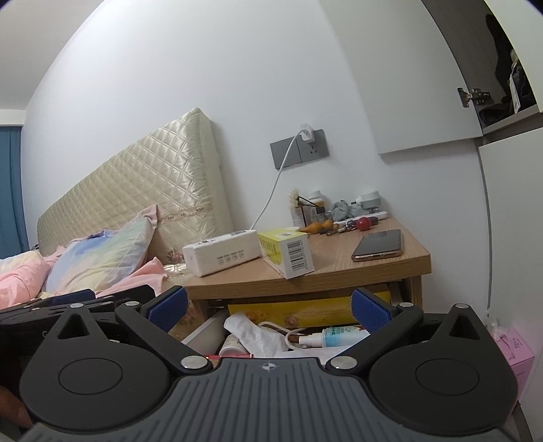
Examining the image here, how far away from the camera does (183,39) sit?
803mm

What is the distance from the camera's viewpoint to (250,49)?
0.72 m

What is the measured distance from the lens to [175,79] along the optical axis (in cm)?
84.3

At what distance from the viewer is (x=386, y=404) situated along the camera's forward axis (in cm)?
4.1

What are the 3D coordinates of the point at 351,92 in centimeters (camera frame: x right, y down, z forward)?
(24.2, -40.1, 64.8)

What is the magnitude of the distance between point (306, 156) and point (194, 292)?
0.52m

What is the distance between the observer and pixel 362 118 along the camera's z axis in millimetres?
655

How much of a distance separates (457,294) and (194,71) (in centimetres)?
120.9

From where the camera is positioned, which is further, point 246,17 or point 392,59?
point 246,17

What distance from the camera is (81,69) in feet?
3.55

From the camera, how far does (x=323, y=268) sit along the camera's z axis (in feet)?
1.08

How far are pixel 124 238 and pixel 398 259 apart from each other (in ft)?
2.44

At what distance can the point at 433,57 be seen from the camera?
504 millimetres

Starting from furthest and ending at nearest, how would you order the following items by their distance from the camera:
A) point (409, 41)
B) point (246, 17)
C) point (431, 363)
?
point (246, 17) → point (409, 41) → point (431, 363)

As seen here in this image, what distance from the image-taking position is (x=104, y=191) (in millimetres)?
906

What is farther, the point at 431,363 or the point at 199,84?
the point at 199,84

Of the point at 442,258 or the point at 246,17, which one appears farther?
the point at 246,17

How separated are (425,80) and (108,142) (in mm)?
1337

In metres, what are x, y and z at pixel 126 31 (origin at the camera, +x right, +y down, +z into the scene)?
(-0.783, -1.077, 0.904)

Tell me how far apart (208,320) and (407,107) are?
0.72 m

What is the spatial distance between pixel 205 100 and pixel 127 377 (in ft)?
3.08

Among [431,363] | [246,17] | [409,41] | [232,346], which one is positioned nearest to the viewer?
[431,363]

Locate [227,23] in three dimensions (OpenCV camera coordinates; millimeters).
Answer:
(-163, -779, 730)
